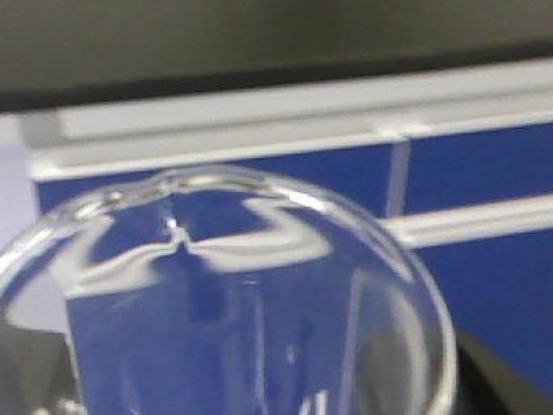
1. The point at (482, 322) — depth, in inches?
41.3 inches
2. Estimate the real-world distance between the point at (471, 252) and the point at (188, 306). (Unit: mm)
869 millimeters
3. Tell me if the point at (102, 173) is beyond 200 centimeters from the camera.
no
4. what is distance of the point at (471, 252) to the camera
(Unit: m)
0.956 meters
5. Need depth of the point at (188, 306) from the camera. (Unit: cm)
12.1 centimeters
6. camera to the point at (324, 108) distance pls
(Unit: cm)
79.8 centimeters
